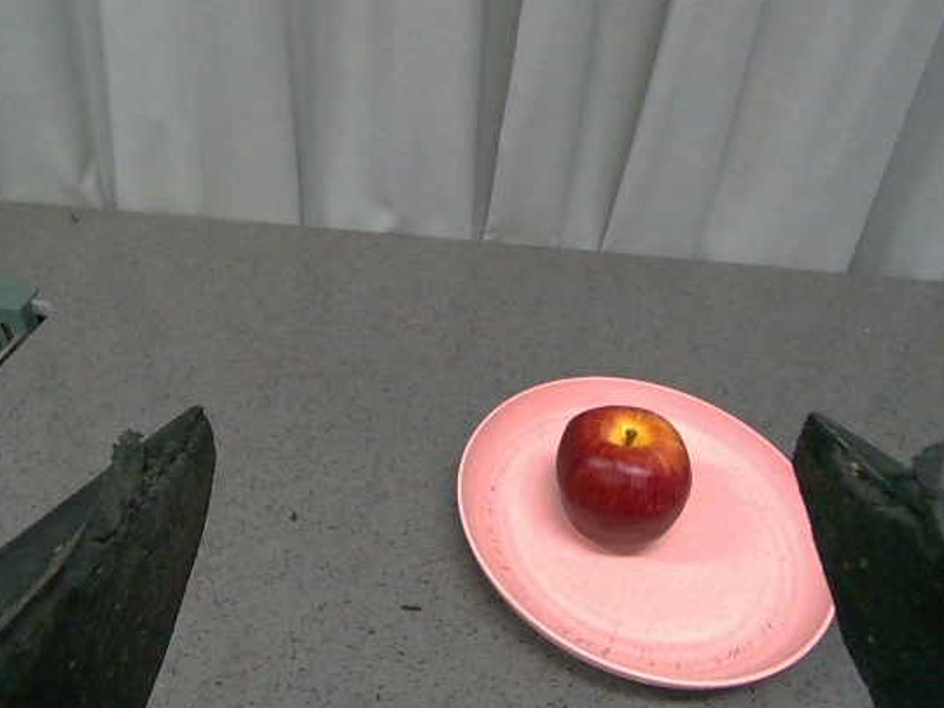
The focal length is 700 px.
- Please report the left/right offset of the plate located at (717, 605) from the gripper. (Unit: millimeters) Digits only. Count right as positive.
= +151
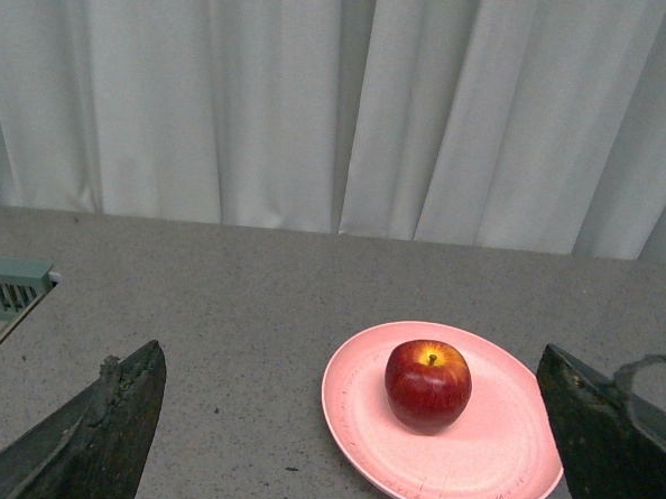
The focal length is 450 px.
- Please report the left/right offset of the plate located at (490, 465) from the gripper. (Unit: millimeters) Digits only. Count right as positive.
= +153
